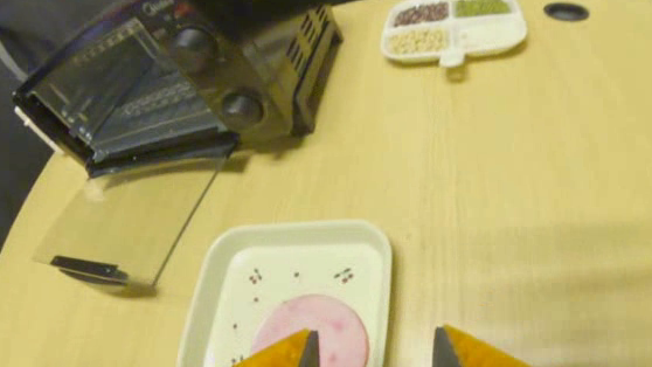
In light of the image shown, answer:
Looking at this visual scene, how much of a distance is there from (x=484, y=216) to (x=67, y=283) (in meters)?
0.48

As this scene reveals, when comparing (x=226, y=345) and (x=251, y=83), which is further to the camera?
(x=251, y=83)

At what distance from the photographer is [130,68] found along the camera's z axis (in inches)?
19.44

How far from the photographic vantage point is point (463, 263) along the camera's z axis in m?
0.20

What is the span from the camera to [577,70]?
0.824ft

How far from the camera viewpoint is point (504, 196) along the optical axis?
0.21 m

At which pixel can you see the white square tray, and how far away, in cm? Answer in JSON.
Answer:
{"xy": [236, 279], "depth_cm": 26.3}

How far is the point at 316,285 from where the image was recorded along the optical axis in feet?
0.77

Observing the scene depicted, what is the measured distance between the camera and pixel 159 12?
0.22m

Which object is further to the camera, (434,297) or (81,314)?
(81,314)

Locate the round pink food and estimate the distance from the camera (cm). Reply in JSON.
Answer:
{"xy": [340, 346], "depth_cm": 19.5}

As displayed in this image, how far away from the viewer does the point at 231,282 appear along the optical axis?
0.26 metres

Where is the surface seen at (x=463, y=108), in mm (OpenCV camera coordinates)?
(108, -69, 277)

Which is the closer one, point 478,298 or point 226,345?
point 478,298

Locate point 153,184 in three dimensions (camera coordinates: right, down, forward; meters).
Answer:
(-0.208, 0.000, 0.415)

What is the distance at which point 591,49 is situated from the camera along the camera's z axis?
25.9 centimetres

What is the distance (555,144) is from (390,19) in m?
0.28

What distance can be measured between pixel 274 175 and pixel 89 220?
0.32 metres

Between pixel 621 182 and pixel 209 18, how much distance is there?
0.988 ft
